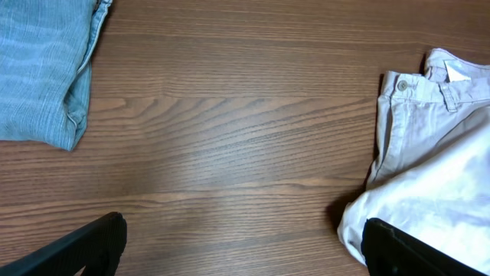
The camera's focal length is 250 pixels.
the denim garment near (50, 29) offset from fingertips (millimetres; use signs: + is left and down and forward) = [219, -60, 229]
